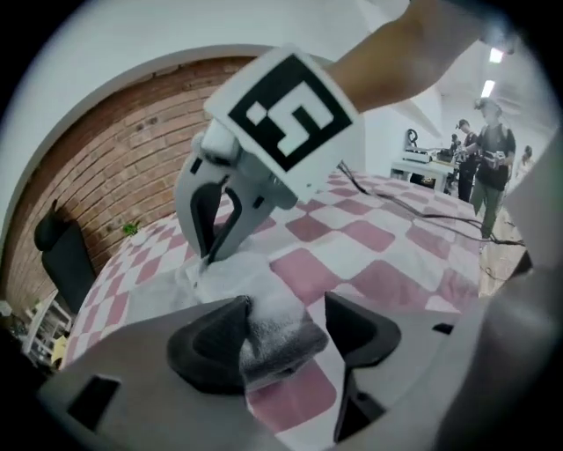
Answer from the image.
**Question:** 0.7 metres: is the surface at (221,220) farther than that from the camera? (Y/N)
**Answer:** N

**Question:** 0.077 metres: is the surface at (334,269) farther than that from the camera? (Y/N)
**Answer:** Y

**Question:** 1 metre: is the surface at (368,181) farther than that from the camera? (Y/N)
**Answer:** N

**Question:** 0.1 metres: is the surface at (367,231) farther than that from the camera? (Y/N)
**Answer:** Y

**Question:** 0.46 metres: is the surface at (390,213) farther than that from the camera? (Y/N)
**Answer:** N

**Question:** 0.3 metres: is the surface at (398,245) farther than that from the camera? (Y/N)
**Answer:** N

